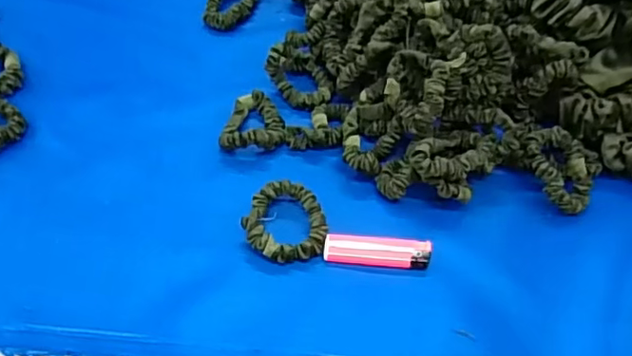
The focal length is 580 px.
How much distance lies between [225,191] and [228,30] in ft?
0.702

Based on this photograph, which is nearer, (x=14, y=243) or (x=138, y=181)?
(x=14, y=243)

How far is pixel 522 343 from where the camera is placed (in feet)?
1.316

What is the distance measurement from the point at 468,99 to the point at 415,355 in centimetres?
22.4

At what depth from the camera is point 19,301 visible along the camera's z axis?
41.4cm

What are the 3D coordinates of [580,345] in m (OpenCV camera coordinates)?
(0.188, 0.119, 0.409)

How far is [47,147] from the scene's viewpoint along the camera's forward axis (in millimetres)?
511

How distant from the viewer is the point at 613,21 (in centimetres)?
51.5

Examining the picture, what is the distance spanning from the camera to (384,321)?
1.338ft

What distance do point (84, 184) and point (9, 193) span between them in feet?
0.192

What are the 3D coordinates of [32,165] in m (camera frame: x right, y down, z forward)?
(-0.245, -0.010, 0.498)

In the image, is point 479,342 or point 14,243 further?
point 14,243

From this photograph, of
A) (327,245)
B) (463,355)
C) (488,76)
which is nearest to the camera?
(463,355)

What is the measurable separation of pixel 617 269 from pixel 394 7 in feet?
0.943

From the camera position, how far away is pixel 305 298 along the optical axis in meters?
0.425

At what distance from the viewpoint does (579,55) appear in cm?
49.5

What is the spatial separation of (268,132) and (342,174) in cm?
7.5

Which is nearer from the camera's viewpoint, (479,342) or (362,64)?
(479,342)

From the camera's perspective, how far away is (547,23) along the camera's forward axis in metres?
0.525

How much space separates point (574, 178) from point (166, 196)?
13.49 inches

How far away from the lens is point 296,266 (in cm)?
44.3

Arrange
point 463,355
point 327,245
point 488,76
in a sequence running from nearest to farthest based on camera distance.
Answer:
point 463,355
point 327,245
point 488,76

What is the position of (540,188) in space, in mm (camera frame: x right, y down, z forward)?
(189, 9, 490)
